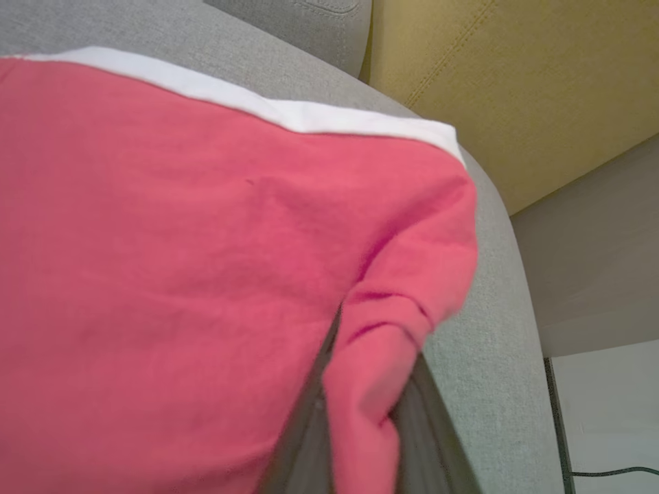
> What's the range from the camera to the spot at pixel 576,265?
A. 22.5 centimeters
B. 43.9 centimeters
B
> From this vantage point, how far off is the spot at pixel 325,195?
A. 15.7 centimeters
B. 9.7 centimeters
A
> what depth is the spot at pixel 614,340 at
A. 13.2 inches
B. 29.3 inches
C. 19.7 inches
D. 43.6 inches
C
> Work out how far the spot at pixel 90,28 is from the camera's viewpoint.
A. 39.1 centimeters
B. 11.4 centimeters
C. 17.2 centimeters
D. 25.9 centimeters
C
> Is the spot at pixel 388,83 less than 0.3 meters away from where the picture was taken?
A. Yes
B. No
B
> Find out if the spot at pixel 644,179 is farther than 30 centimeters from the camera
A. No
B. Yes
B
